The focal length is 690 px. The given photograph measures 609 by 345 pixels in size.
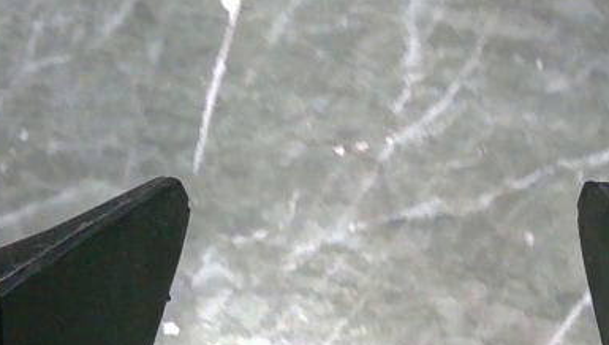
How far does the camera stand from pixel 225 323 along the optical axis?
0.343 m

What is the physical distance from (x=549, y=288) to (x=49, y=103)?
0.872 ft

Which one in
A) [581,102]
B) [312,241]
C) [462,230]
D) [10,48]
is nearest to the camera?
[581,102]

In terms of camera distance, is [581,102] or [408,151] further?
[408,151]

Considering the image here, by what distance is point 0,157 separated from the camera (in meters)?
0.388

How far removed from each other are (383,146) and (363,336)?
0.086 m

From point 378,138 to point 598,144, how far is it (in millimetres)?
97

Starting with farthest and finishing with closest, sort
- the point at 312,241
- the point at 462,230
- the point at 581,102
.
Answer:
the point at 312,241, the point at 462,230, the point at 581,102

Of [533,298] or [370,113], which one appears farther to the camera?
[370,113]

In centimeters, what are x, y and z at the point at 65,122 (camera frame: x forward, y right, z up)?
(37.3, -12.1, 2.7)

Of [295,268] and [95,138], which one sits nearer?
[295,268]

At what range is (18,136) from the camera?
38.4 centimetres

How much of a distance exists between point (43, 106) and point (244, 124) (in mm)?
114

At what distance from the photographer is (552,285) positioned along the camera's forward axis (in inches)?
11.24

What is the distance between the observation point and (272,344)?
0.334 m

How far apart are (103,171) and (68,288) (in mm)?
267

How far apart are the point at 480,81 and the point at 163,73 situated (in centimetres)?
15.7

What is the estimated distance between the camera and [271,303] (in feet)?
1.095

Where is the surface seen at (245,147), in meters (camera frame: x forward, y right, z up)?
(0.336, -0.027, 0.012)

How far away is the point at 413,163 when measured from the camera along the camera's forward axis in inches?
12.04

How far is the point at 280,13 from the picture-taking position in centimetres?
32.7

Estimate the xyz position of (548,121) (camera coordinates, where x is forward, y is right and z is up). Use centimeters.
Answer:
(28.3, 10.5, 2.2)

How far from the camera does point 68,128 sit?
0.372 m
